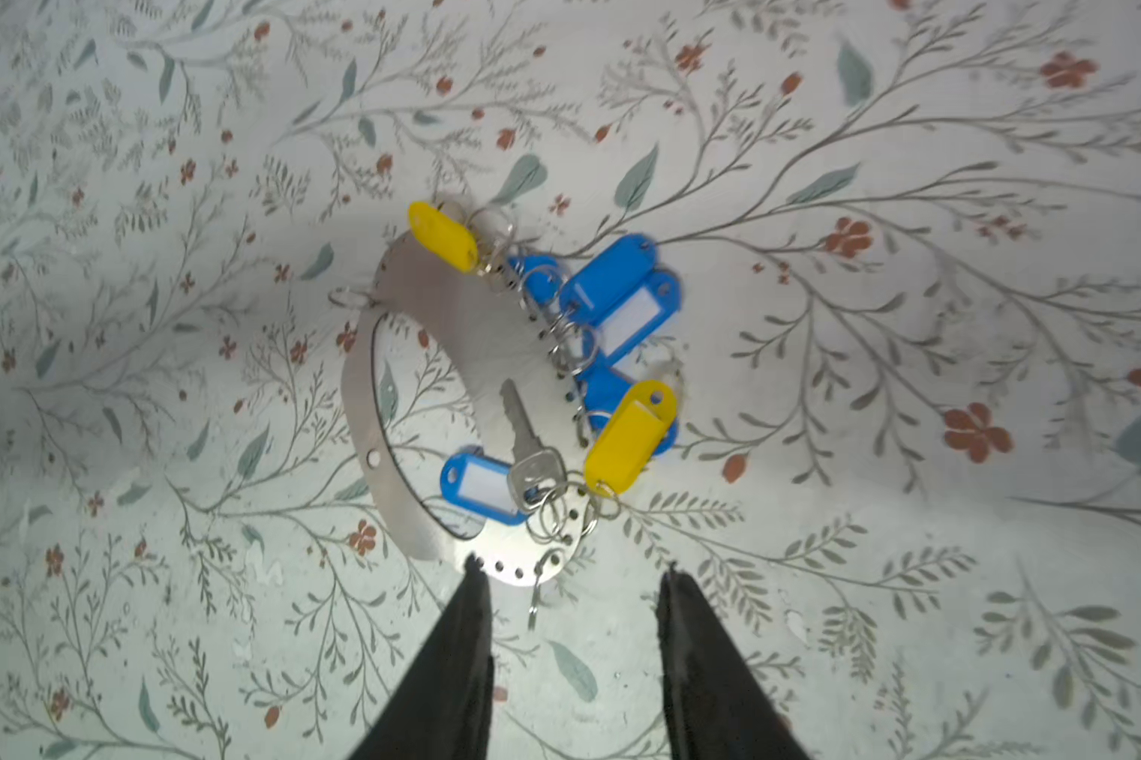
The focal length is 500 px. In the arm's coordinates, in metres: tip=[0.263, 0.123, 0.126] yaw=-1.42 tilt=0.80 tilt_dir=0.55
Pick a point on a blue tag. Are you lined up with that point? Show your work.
Blue tag: pixel (480, 480)
Going straight down, the gripper lands at: (682, 526)
Offset right in the image ≈ -0.088 m
Offset up in the image ≈ 0.015 m
Image right, in the arm's axes = (cos(yaw), sin(yaw)) = (cos(-1.42), sin(-1.42)) = (0.150, -0.989)
Image up, in the arm's axes = (-sin(yaw), cos(yaw)) = (0.989, 0.150)
Move = offset right × image right + offset up × image up = -0.088 × (0.150, -0.989) + 0.015 × (0.989, 0.150) = (0.002, 0.089) m
New position = tip + move = (0.263, 0.123) + (0.002, 0.089) = (0.265, 0.212) m
Length of the move = √(0.002² + 0.089²) = 0.089 m
Lined up (within 0.02 m)? 0.089 ≥ 0.02, so no
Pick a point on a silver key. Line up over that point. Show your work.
Silver key: pixel (526, 437)
Going straight down, the gripper lands at: (682, 526)
Offset right in the image ≈ -0.067 m
Offset up in the image ≈ 0.032 m
Image right, in the arm's axes = (cos(yaw), sin(yaw)) = (cos(-1.42), sin(-1.42)) = (0.150, -0.989)
Image up, in the arm's axes = (-sin(yaw), cos(yaw)) = (0.989, 0.150)
Move = offset right × image right + offset up × image up = -0.067 × (0.150, -0.989) + 0.032 × (0.989, 0.150) = (0.022, 0.071) m
New position = tip + move = (0.263, 0.123) + (0.022, 0.071) = (0.285, 0.194) m
Length of the move = √(0.022² + 0.071²) = 0.074 m
Already lined up (within 0.02 m)? 0.074 ≥ 0.02, so no
